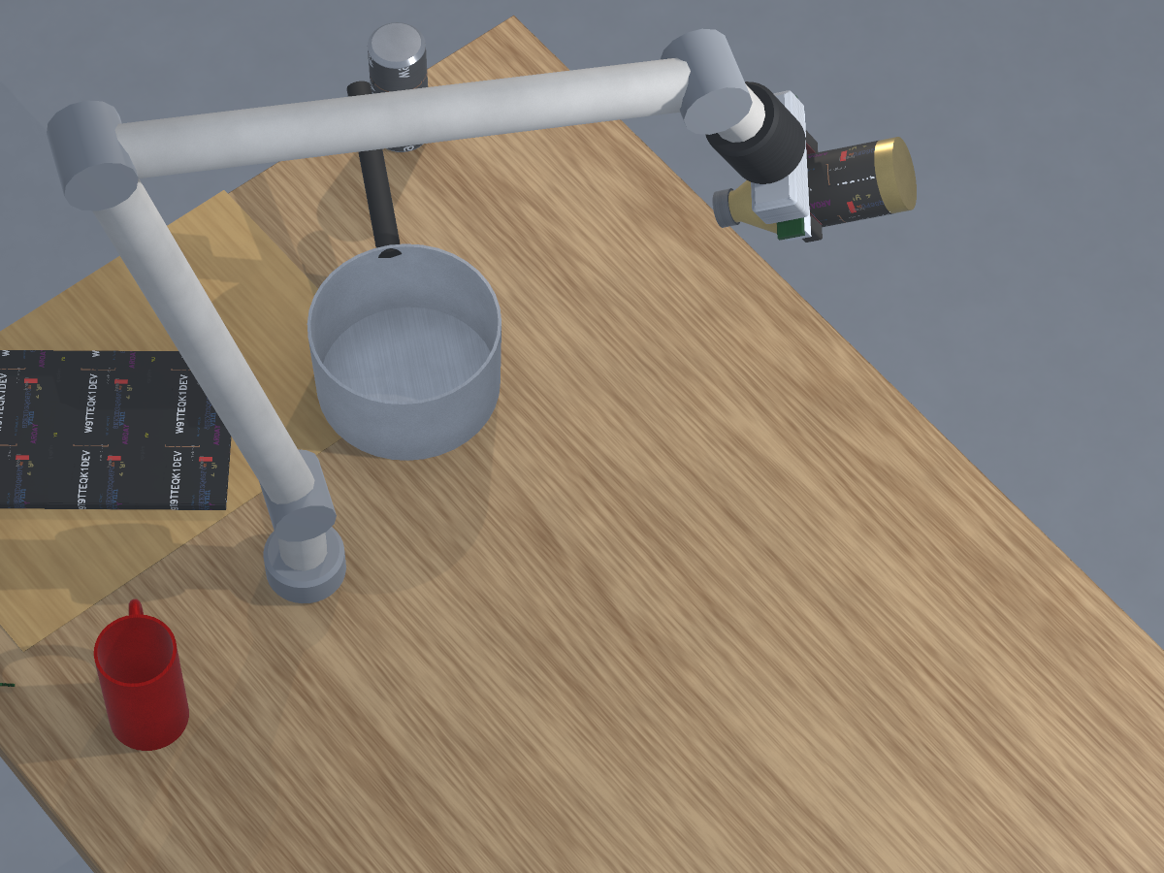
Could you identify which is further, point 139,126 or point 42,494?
point 42,494

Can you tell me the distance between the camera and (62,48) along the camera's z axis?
4260 millimetres

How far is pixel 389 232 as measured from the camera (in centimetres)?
309.7

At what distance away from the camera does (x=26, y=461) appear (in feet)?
10.074

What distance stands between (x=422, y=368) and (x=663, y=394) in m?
0.218

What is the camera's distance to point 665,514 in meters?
3.056

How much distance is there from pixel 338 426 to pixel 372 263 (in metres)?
0.149

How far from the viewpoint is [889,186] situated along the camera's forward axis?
2.725 m

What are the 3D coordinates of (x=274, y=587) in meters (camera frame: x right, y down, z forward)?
(-0.265, 0.130, 3.002)

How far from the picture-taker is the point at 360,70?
4.243 m

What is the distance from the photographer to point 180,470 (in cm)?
306.6

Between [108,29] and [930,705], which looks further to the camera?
[108,29]

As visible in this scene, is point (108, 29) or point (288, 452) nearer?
point (288, 452)

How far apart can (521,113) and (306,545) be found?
0.567 meters

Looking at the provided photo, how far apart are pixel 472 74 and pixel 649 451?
45.5cm

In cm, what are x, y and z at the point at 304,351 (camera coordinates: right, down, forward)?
(-25.1, -7.7, 314.5)

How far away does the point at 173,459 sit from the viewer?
3.072 metres
